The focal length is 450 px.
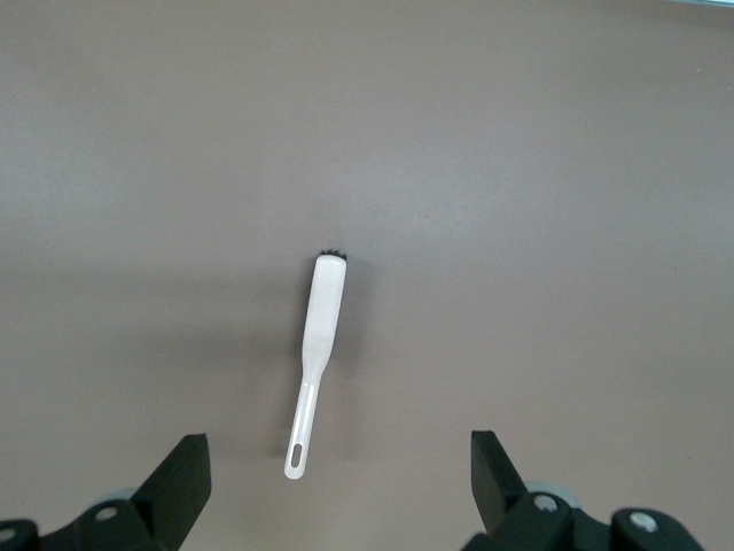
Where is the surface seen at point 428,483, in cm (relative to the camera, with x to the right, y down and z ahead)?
(8.3, 29.5, 63.1)

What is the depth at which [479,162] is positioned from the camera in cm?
59.2

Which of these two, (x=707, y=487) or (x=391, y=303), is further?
(x=707, y=487)

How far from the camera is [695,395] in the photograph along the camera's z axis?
2.085 feet

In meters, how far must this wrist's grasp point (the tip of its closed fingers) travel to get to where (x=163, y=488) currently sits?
0.065

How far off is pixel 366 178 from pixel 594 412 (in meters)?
0.462

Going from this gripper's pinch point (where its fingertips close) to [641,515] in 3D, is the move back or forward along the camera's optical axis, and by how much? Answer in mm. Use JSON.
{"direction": "back", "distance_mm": 69}

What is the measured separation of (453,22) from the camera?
574 millimetres

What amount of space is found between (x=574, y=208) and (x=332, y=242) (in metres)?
0.333

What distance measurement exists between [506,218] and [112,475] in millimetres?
647

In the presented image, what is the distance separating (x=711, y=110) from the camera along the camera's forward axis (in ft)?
1.962

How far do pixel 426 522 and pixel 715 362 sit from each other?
0.476 m

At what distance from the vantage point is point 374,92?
578mm

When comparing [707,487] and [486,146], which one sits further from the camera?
[707,487]

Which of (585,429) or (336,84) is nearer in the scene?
(336,84)

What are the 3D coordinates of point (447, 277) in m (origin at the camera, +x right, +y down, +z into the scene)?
(0.106, 0.000, 0.604)

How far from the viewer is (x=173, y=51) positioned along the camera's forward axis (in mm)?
563

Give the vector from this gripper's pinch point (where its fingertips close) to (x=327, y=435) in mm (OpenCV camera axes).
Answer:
(-48, 161, 454)

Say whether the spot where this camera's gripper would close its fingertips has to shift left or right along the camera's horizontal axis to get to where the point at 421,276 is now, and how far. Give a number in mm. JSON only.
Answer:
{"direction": "right", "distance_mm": 81}

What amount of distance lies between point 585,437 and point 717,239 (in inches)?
13.19

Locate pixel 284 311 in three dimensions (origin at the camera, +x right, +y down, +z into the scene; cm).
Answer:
(-11.4, 4.6, 60.0)

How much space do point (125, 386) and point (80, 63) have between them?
42.4cm

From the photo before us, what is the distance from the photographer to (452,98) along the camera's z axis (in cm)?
58.3

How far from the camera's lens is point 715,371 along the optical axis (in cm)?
63.3

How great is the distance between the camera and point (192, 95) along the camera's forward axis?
56.9 centimetres
